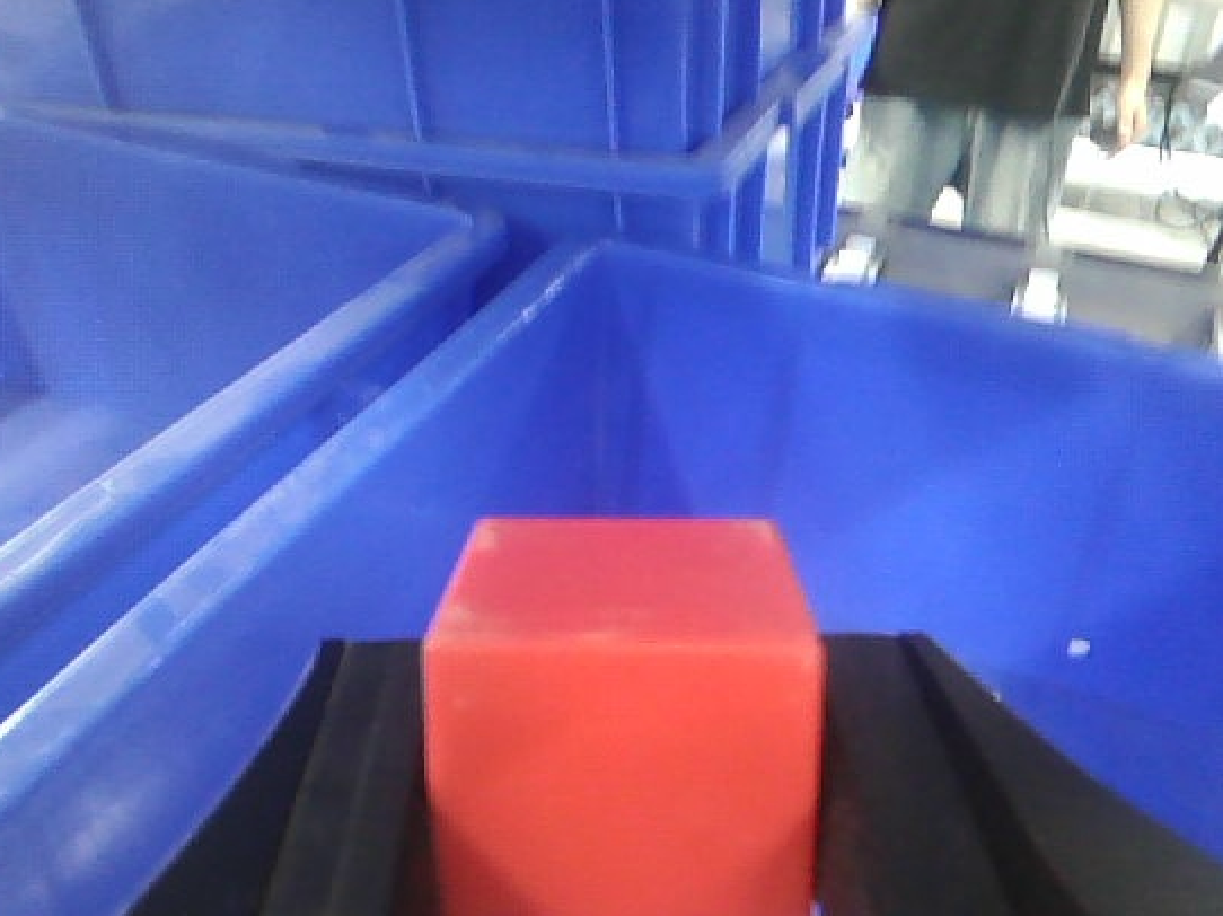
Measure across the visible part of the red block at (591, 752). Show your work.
Actual size ≈ 3.4 cm
Opposite edges: (425, 752), (822, 752)
Size in the image = 822 - 425 = 397 px
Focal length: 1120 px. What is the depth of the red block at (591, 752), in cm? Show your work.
Depth = focal length · actual size / size in the image = 1120 · 3.4 / 397 = 9.6 cm
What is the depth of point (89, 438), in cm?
61.9
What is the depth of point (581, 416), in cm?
50.0
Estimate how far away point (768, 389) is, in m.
0.488
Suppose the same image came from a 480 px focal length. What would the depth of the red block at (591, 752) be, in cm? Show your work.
Depth = focal length · actual size / size in the image = 480 · 3.4 / 397 = 4.1 cm
